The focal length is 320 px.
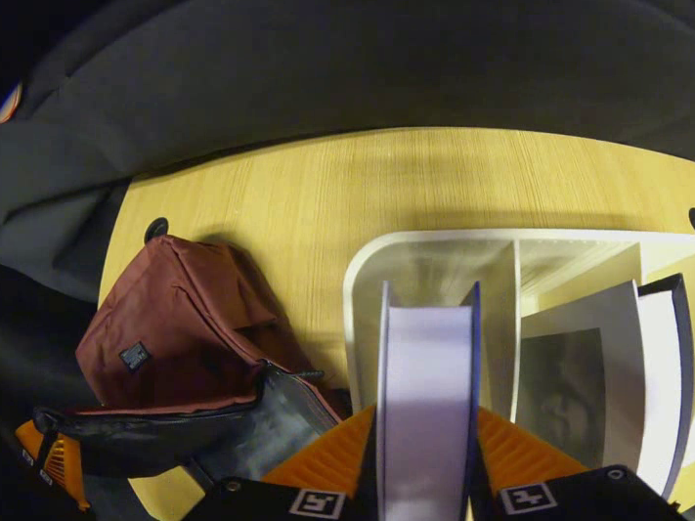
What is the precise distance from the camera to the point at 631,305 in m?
0.075

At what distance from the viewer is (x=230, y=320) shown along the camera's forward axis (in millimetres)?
258

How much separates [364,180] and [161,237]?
0.245m

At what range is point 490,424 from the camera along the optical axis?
0.334 ft

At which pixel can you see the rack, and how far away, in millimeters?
[369,263], 146 millimeters

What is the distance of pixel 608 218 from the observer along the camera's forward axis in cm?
29.9

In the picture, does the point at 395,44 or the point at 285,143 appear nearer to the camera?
the point at 395,44

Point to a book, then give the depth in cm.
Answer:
(425, 390), 11.4 cm

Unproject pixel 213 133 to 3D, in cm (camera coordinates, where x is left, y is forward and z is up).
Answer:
(16.9, 32.6, 17.3)

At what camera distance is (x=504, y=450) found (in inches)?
3.20

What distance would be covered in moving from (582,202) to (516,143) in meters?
0.127

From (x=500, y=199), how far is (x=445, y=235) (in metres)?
0.250

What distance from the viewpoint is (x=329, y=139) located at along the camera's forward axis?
41.1 centimetres

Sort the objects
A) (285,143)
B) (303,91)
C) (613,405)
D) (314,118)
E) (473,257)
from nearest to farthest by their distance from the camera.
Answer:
(613,405) → (473,257) → (303,91) → (314,118) → (285,143)

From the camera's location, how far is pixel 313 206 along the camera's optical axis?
1.245ft

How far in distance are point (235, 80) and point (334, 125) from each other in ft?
0.516

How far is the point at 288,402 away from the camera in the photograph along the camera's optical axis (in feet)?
0.862

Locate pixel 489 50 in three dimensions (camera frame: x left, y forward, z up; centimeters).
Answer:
(-9.9, 17.8, 19.7)

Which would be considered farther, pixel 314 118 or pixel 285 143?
pixel 285 143
